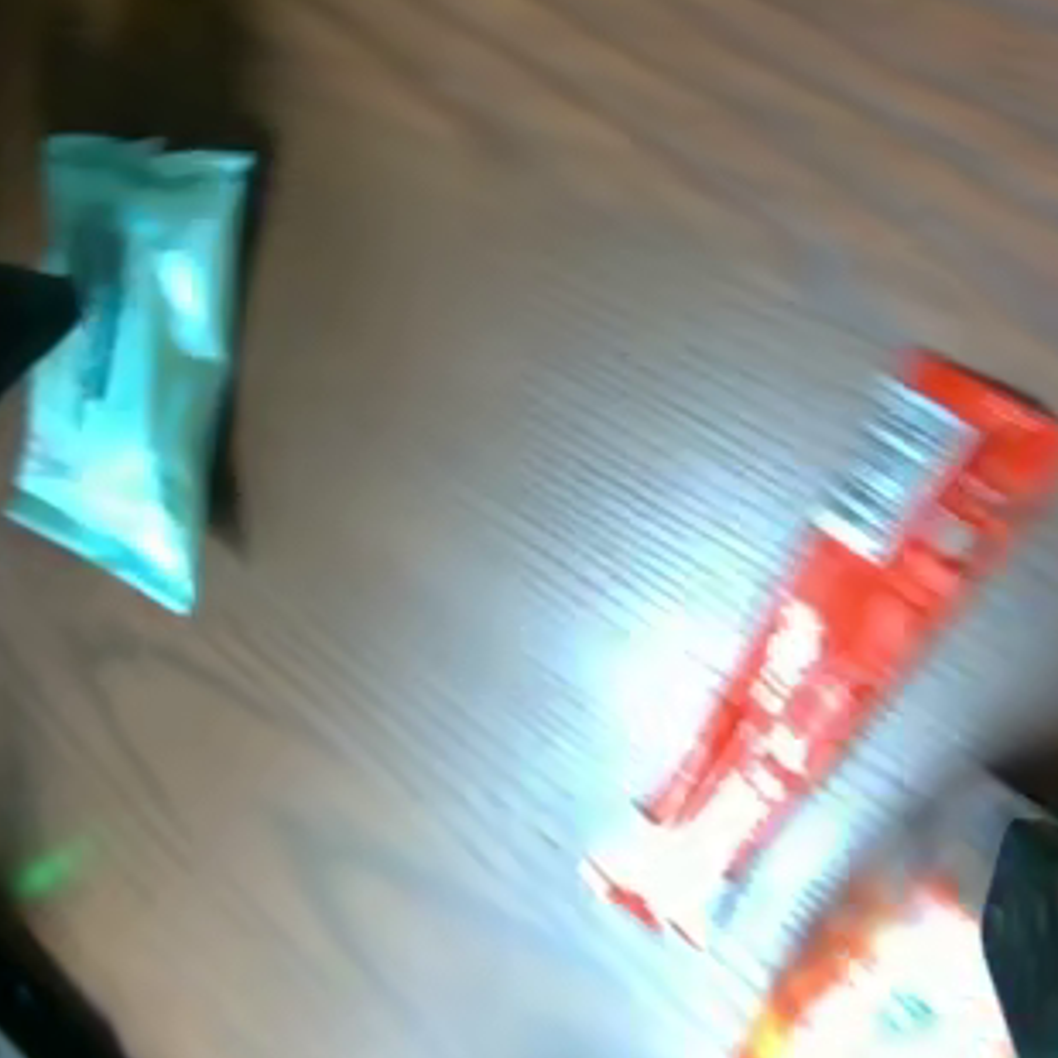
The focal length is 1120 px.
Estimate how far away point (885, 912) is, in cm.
20.8
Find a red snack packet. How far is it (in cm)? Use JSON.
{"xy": [963, 463], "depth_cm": 21.8}
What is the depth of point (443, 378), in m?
0.286
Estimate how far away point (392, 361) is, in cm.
29.3
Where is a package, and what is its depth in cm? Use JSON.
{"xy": [142, 203], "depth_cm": 31.7}
